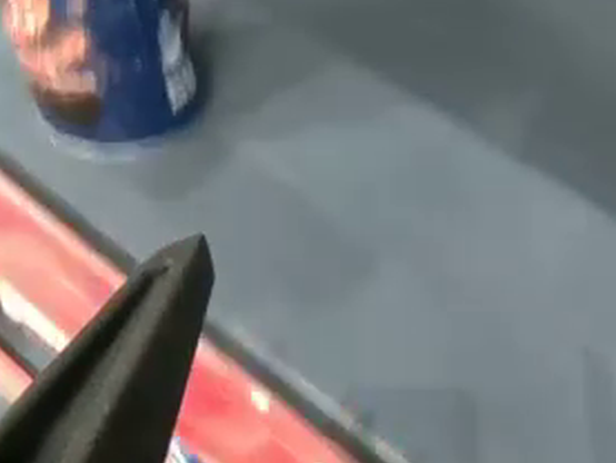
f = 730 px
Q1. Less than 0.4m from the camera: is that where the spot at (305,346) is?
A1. yes

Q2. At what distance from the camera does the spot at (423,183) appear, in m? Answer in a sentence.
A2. The z-distance from the camera to the spot at (423,183) is 0.290m.

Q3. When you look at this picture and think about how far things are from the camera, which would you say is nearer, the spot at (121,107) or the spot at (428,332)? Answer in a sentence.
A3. Of the spot at (121,107) and the spot at (428,332), the camera is closer to the spot at (428,332).

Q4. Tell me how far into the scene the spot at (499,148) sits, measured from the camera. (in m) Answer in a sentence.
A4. Along the camera's viewing axis, the spot at (499,148) is 0.301m out.

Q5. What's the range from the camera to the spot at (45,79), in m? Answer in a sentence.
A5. Seen from the camera, the spot at (45,79) lies at a depth of 0.284m.

